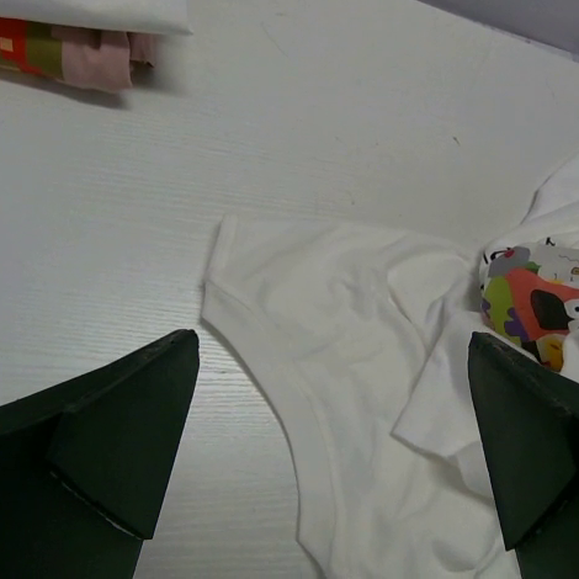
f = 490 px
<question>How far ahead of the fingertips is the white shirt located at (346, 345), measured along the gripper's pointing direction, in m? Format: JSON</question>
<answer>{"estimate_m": 0.103}</answer>
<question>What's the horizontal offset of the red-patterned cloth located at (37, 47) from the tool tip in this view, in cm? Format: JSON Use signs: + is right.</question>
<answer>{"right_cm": -19.1}</answer>
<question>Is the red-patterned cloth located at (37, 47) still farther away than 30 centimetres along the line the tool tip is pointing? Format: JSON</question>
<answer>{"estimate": false}</answer>
